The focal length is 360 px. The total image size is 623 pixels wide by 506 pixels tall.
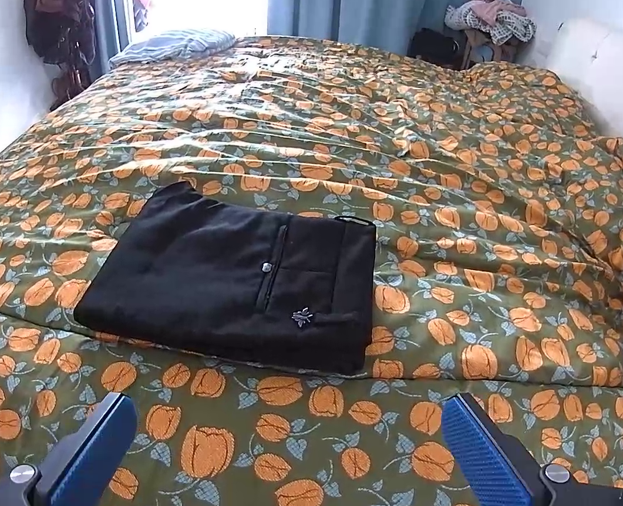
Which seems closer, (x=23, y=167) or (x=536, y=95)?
(x=23, y=167)

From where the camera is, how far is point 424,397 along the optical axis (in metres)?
0.38

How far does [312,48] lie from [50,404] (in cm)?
165.0

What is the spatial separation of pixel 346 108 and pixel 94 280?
797 millimetres

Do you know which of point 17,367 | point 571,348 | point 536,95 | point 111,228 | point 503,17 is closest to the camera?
point 17,367

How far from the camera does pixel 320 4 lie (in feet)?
6.37

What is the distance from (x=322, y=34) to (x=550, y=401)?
238.3 centimetres

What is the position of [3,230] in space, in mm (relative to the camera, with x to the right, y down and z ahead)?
(-602, -64, 521)

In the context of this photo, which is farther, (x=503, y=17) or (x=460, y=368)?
(x=503, y=17)

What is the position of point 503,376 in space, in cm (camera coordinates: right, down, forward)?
(25.0, 15.1, 39.7)

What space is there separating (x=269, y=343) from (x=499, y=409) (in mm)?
292

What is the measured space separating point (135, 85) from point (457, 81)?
1265 millimetres

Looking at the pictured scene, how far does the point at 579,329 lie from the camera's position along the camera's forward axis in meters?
0.46

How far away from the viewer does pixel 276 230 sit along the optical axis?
50.6 centimetres

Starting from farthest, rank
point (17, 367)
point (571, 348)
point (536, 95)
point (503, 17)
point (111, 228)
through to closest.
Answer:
1. point (503, 17)
2. point (536, 95)
3. point (111, 228)
4. point (571, 348)
5. point (17, 367)

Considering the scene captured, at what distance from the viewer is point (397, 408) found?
0.37 meters

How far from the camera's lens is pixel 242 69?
1.17 m

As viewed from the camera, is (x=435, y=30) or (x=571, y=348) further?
(x=435, y=30)

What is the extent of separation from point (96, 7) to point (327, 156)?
8.158 ft

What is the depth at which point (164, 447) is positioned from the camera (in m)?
0.31

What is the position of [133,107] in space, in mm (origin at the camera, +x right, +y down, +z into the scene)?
(-508, -440, 908)

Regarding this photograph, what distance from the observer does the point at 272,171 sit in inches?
26.53

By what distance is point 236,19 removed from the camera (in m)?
2.33
